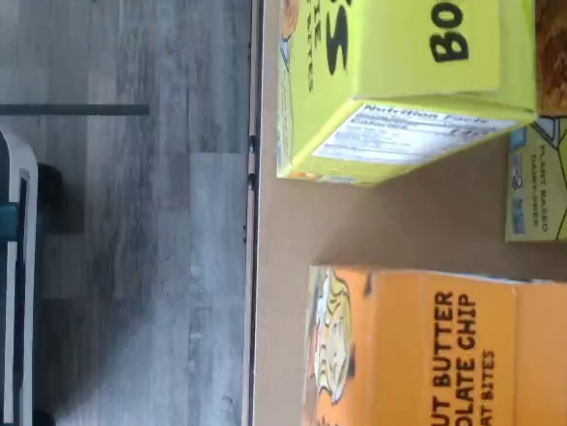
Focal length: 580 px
Report the depth value at the point at column 355, row 338.
14.7 centimeters.
Report the depth value at the point at column 356, row 388.
14.3 centimeters.
Report the depth value at the point at column 507, row 8.
14.2 centimeters.
Report the depth value at the point at column 367, row 126.
16.4 centimeters.
Report the depth value at the point at column 310, row 269.
28.2 centimeters.
Report the depth value at the point at column 276, row 30.
28.8 centimeters.
Does the point at column 334, row 24 lie beyond 21 centimeters of the camera? True or false?
False.
